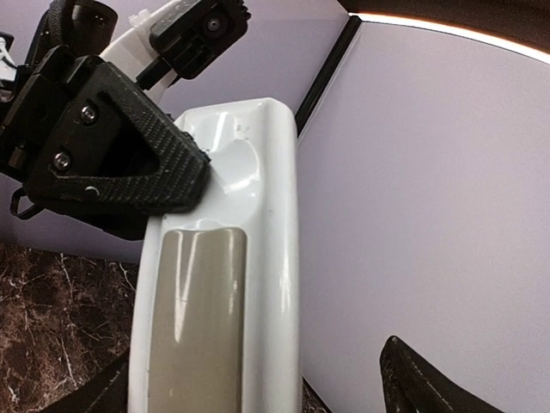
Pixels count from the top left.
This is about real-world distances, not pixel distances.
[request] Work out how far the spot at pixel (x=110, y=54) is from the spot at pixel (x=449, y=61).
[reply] about 29.7 in
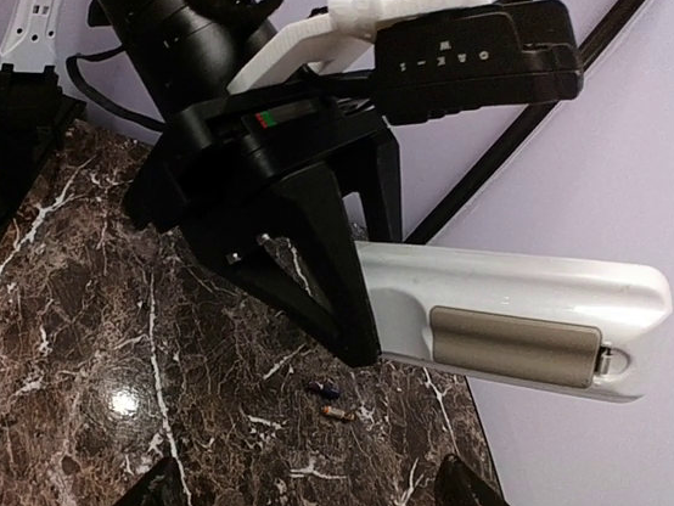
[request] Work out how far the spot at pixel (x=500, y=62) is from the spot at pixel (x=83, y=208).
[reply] about 19.7 in
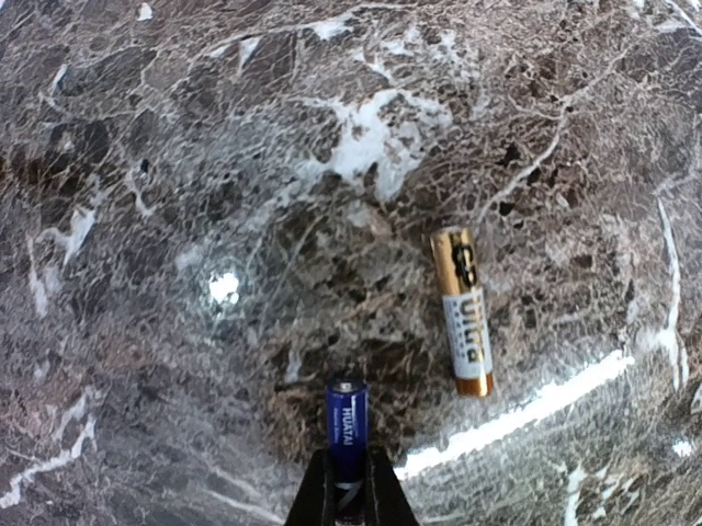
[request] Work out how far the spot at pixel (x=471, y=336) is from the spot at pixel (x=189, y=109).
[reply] about 3.7 in
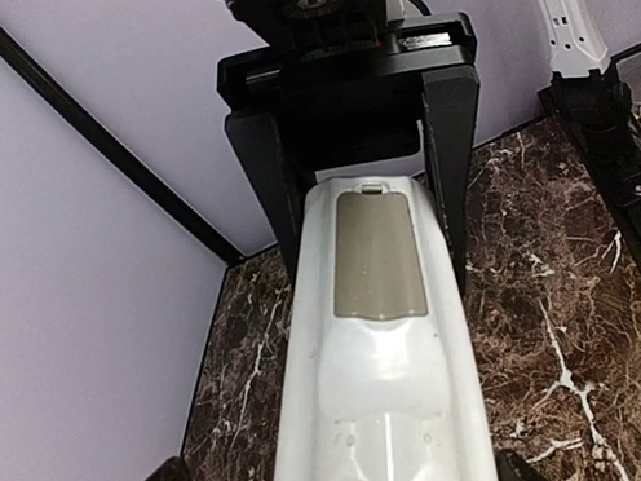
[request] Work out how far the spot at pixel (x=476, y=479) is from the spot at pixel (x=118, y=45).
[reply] about 32.1 in
